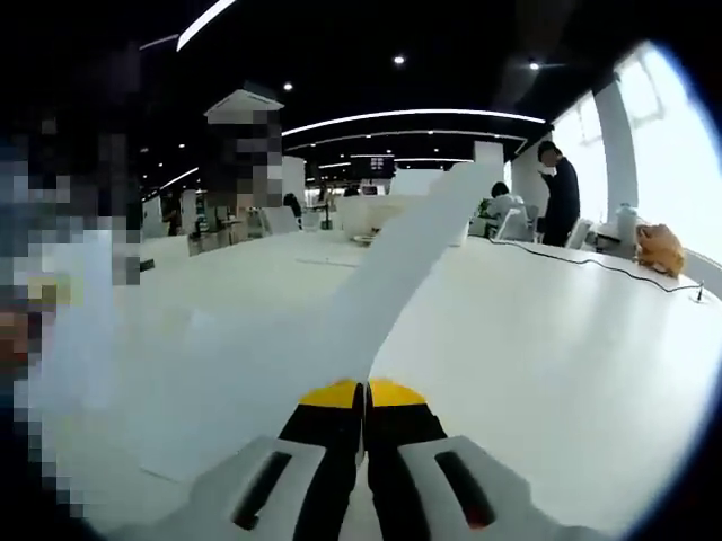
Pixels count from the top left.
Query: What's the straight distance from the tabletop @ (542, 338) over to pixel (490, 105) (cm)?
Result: distance from the tabletop @ (542, 338) to pixel (490, 105) is roughly 441 cm
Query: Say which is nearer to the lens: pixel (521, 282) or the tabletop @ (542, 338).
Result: Of pixel (521, 282) and the tabletop @ (542, 338), the camera is closer to the tabletop @ (542, 338).
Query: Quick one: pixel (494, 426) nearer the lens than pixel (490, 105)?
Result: Yep.
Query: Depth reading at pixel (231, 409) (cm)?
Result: The camera is separated from pixel (231, 409) by 12 cm.
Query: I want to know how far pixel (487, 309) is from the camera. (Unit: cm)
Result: The camera is separated from pixel (487, 309) by 26 cm.
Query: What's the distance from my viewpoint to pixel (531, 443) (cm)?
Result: Pixel (531, 443) is at a depth of 8 cm.
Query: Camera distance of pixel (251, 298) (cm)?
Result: The range from the camera to pixel (251, 298) is 32 cm.
